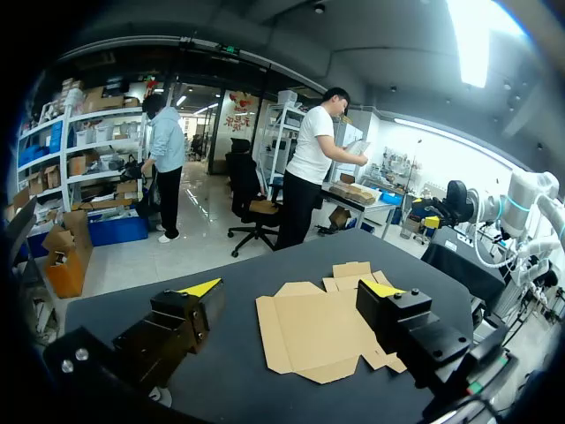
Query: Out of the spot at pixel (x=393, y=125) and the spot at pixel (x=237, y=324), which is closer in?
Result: The spot at pixel (x=237, y=324) is nearer the lens.
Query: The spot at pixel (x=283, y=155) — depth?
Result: I'd say 3.00 meters.
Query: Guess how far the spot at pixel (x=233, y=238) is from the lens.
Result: The depth is 1.99 meters.
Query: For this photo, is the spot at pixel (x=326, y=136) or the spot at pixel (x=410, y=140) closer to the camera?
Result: It looks like the spot at pixel (x=326, y=136) is nearer.
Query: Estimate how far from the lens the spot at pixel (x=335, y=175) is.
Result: Approximately 3.98 meters.
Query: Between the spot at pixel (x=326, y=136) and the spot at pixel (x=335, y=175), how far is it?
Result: It's about 2.94 meters.
